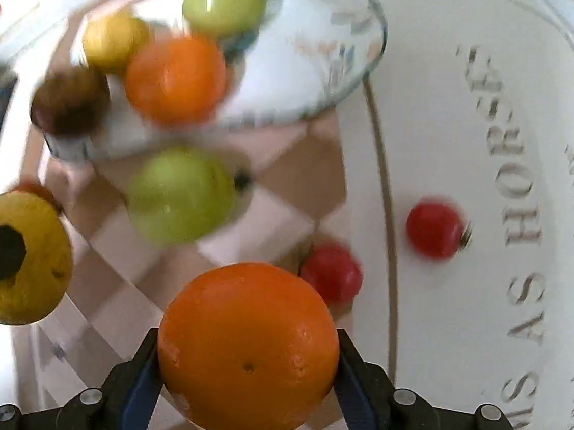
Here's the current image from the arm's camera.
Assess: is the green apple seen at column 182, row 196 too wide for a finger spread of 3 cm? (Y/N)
Y
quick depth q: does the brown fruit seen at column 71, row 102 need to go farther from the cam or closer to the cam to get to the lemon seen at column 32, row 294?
closer
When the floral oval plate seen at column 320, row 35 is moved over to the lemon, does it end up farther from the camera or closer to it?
closer
